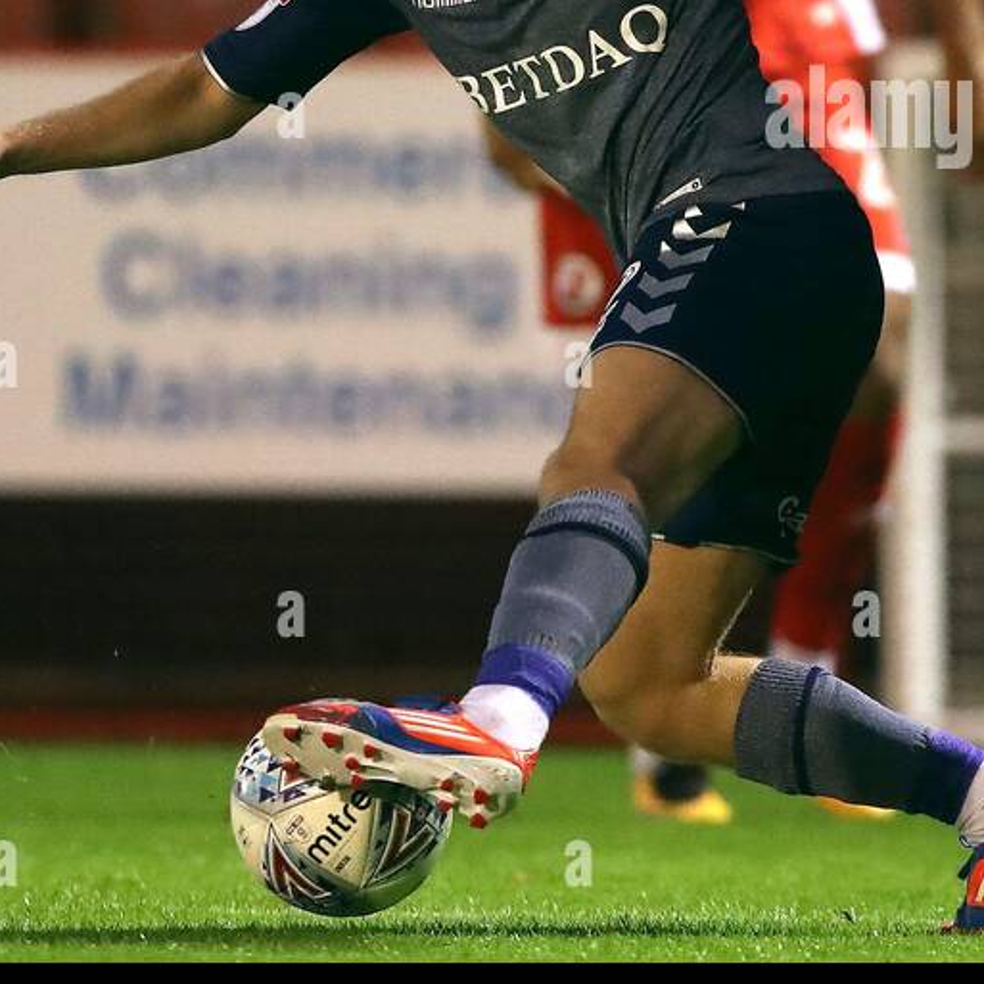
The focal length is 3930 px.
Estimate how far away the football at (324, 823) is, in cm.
469.9
